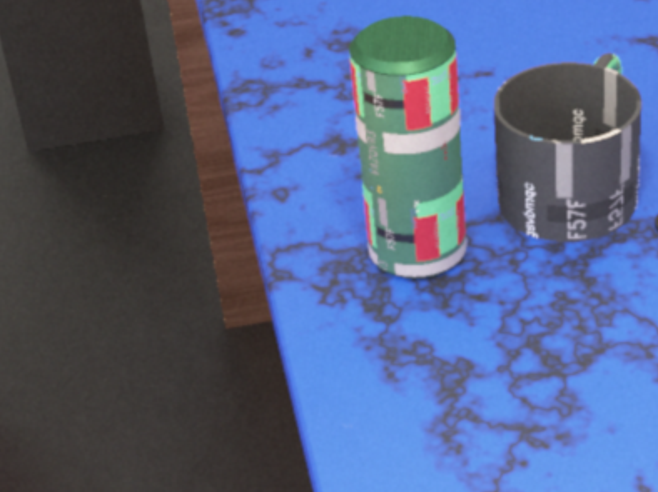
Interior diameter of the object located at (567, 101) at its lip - 8 cm
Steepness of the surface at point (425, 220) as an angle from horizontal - 90 deg
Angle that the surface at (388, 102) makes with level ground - 90 deg
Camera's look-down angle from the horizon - 37 deg
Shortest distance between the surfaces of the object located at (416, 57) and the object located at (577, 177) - 3 cm
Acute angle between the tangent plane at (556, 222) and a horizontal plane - 89 deg
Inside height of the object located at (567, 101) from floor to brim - 6 cm
